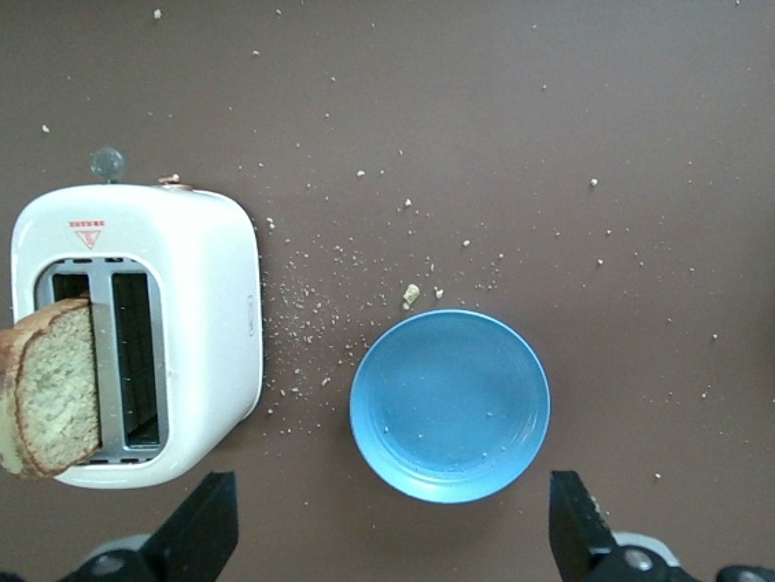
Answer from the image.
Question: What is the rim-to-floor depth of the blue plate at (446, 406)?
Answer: 20 millimetres

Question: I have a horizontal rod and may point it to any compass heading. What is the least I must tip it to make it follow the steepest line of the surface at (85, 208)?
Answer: 10°

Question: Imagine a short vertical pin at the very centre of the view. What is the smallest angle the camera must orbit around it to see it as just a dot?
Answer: 8°

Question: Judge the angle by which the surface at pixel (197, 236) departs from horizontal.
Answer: 83°

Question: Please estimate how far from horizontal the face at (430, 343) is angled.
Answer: 12°

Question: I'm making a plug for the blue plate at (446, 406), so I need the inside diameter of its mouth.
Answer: 184 millimetres

